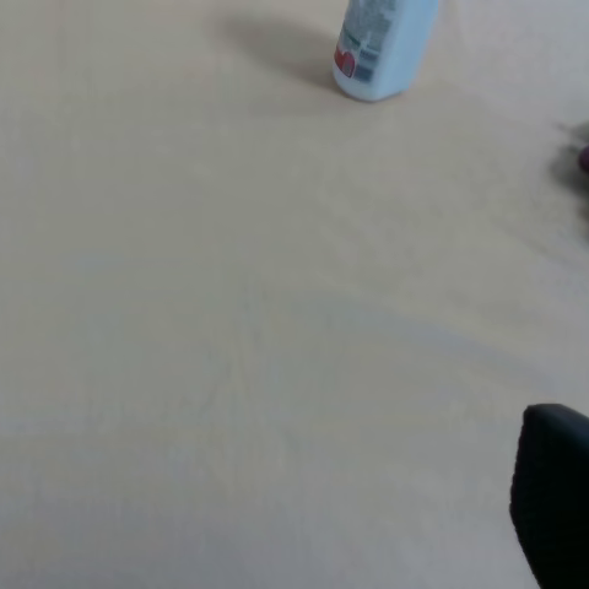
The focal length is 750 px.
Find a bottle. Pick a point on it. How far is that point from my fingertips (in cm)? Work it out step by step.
Where the fingertips would meet: at (228, 469), depth: about 12.0 cm
Bottle: at (381, 47), depth: about 49.4 cm
Ahead = object depth - fingertip depth = 49.4 - 12.0 = 37.4 cm
Right of the fingertips: about 11.1 cm
Down from the fingertips: about -19.1 cm
Total distance = sqrt(ahead^2 + right^2 + down^2) = sqrt(37.4^2 + 11.1^2 + (-19.1)^2) = 43.4 cm
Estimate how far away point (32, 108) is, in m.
0.50
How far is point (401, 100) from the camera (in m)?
0.53
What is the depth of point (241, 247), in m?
0.45
